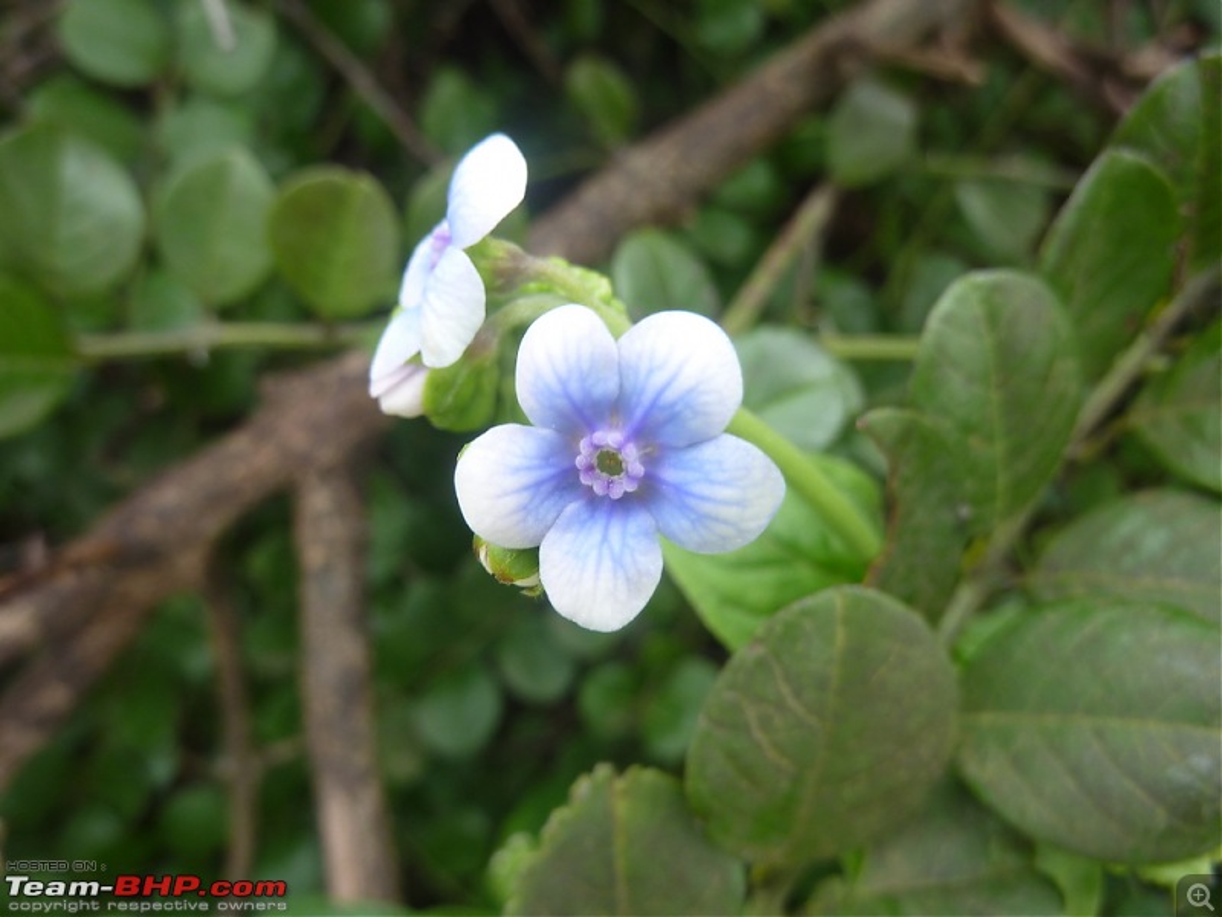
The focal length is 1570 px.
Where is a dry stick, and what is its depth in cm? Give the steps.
Pixel: (339, 691)
Edge pixels: (321, 471), (358, 899)
Span in the image = √((358 − 321)² + (899 − 471)²) = 430 px
Physical span ≈ 3.9 cm
Depth = focal length × physical span / span in the image = 1570 × 3.9 / 430 = 14.2 cm
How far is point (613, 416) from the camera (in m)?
0.093
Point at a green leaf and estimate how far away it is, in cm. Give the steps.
Pixel: (822, 731)
Edge pixels: (721, 844), (920, 618)
Span in the image = √((920 − 721)² + (844 − 618)²) = 301 px
Physical span ≈ 1.9 cm
Depth = focal length × physical span / span in the image = 1570 × 1.9 / 301 = 9.9 cm
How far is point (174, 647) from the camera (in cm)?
15.7
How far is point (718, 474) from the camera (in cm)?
8.9
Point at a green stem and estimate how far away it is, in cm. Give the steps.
Pixel: (220, 340)
Edge pixels: (77, 346), (379, 324)
Span in the image = √((379 − 77)² + (346 − 324)²) = 303 px
Physical span ≈ 2.7 cm
Depth = focal length × physical span / span in the image = 1570 × 2.7 / 303 = 14.0 cm
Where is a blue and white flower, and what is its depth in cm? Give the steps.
Pixel: (619, 459)
Edge pixels: (539, 575), (717, 327)
Span in the image = √((717 − 539)² + (575 − 327)²) = 305 px
Physical span ≈ 1.7 cm
Depth = focal length × physical span / span in the image = 1570 × 1.7 / 305 = 8.8 cm
